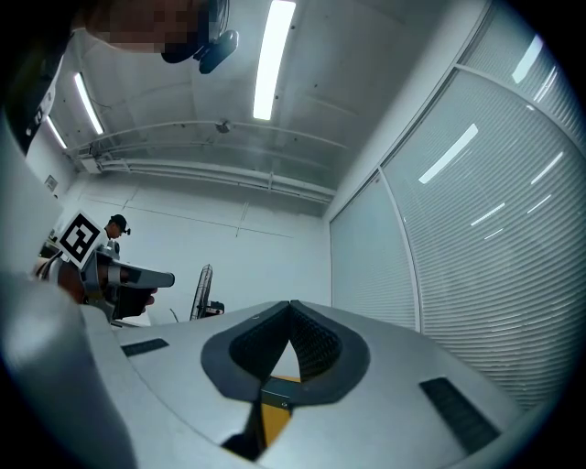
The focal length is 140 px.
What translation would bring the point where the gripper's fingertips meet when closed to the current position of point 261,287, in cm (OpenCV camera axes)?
(-39.9, 66.9, 162.3)

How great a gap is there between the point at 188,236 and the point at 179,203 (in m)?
0.736

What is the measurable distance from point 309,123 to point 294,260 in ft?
7.245

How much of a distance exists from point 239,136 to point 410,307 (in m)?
3.236

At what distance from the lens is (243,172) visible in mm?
1859

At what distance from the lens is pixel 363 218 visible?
1335mm

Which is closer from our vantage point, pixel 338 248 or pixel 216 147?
pixel 338 248

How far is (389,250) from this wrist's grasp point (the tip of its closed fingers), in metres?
1.116

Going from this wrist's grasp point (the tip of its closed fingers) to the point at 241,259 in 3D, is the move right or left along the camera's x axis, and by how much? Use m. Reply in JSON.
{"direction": "left", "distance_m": 0.711}

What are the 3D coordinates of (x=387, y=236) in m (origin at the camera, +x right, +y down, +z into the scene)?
(0.758, 0.036, 0.975)

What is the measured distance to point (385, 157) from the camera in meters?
1.054

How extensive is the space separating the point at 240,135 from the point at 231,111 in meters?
0.464

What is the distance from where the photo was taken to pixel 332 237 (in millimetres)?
1940

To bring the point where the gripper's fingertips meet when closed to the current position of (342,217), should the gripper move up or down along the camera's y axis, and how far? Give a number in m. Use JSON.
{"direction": "up", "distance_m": 0.247}

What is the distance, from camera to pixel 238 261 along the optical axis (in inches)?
72.57

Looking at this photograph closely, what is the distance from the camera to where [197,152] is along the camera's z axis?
240.0 centimetres

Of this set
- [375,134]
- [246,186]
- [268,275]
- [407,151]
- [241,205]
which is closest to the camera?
[407,151]

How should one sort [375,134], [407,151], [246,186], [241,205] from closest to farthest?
[407,151], [375,134], [246,186], [241,205]

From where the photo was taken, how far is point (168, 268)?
1.552m

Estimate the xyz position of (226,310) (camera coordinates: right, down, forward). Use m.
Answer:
(-0.826, 0.979, 1.516)

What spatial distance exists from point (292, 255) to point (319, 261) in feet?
1.352

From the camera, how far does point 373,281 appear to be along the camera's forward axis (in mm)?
1028

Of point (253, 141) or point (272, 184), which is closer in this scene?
point (272, 184)

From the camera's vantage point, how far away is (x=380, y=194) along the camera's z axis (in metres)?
1.124

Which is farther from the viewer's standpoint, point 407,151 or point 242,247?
point 242,247

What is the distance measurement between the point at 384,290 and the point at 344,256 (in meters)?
0.680

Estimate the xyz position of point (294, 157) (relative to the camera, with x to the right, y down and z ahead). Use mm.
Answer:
(35, -1278, 2184)
